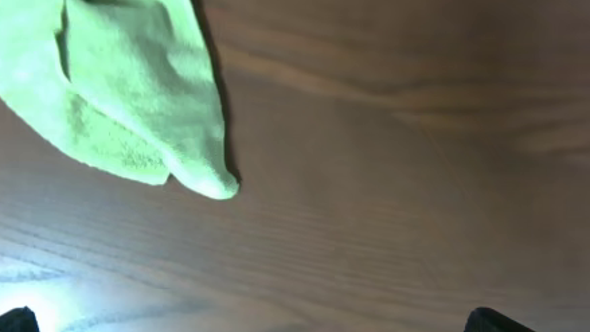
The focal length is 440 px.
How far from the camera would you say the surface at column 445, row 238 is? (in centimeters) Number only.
37.0
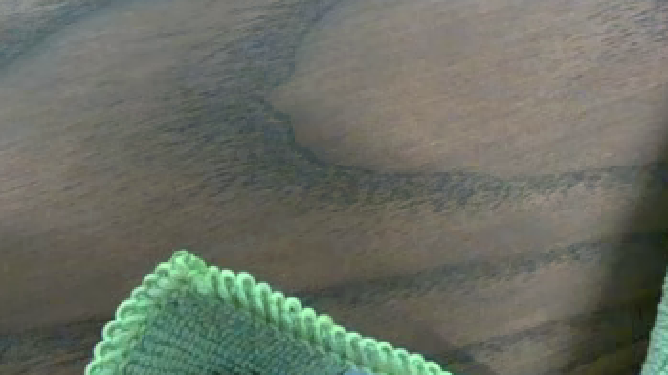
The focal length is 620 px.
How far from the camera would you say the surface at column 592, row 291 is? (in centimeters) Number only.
11.9
